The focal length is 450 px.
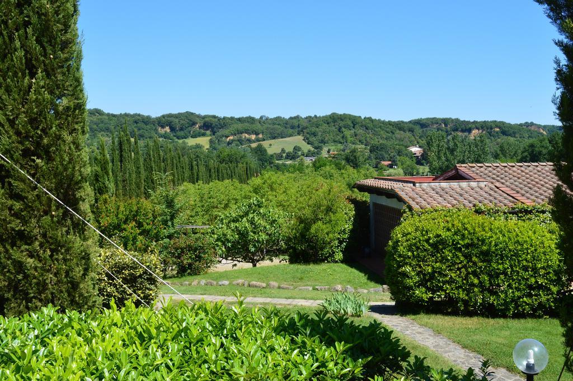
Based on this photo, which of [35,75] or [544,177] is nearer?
[35,75]

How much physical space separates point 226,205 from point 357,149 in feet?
148

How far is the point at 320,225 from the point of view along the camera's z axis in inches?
796

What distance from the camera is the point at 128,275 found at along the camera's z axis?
9.84m

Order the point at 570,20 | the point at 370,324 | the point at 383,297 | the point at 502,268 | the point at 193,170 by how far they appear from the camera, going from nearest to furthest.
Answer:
the point at 570,20 → the point at 370,324 → the point at 502,268 → the point at 383,297 → the point at 193,170

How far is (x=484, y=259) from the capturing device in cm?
983

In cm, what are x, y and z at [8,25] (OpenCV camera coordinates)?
(-399, -237, 645)

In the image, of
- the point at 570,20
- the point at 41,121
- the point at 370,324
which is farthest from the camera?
the point at 41,121

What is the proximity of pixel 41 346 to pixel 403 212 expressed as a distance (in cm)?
1315

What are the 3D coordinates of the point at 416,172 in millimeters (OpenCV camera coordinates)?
(20711, -2940, 71562)

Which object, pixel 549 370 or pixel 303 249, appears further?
pixel 303 249

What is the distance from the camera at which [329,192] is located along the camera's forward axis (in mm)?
20719

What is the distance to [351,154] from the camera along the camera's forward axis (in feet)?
242

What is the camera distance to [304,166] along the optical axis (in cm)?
6544

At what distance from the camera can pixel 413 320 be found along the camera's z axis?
31.9 feet

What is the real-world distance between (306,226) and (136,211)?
24.4 ft

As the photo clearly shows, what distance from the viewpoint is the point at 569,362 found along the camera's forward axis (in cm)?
361

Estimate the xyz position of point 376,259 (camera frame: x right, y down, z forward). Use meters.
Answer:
(4.01, 3.08, 20.09)

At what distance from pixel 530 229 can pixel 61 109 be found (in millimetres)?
9659

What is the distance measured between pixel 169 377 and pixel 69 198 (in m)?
4.29

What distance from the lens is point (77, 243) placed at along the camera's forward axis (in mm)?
6691

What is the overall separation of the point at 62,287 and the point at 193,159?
51.2 m

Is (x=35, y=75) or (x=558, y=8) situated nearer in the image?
(x=558, y=8)
